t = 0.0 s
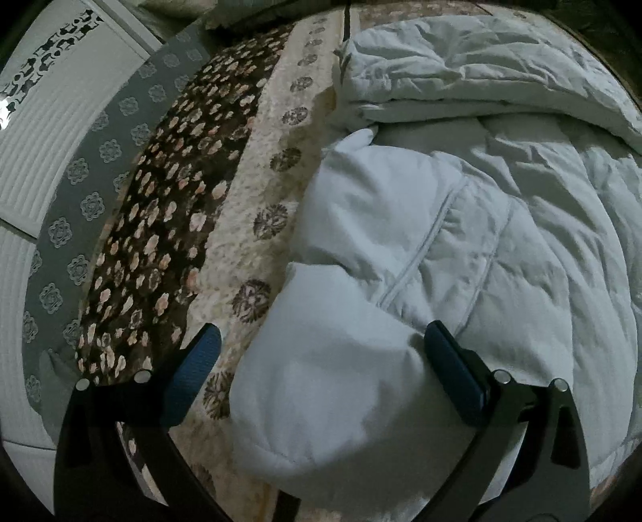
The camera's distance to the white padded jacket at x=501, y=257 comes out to 12.9 cm.
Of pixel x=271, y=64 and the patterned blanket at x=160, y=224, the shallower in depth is the patterned blanket at x=160, y=224.
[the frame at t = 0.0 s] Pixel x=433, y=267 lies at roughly 14.1 cm from the camera.
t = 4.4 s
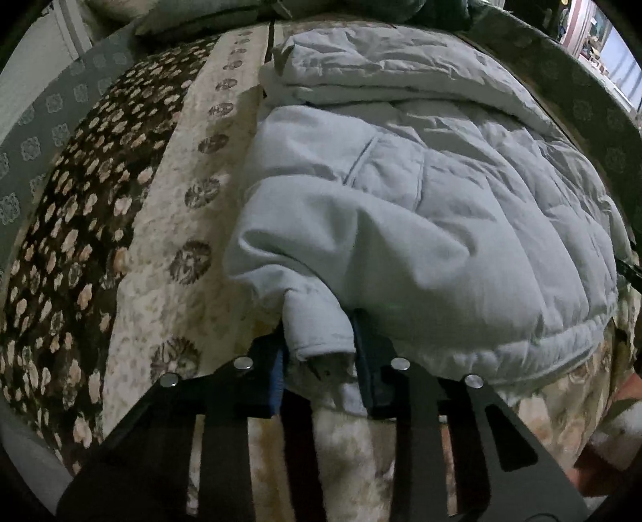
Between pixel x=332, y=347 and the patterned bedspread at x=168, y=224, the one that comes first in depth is pixel x=332, y=347.
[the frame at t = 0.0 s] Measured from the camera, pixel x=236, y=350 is 22.3 cm away.
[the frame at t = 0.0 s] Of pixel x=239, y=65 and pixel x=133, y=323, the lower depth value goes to pixel x=133, y=323.
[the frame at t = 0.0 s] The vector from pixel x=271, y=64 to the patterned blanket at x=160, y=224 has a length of 44.8 cm.
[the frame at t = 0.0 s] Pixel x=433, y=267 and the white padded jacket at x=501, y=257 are 5.0 cm apart.
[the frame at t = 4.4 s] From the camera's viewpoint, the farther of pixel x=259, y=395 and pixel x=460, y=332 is pixel x=460, y=332.
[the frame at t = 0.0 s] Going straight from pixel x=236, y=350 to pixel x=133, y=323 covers 24.9 cm.
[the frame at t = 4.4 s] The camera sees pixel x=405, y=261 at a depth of 11.0 cm.
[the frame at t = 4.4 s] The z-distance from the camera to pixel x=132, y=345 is 15.9 cm.
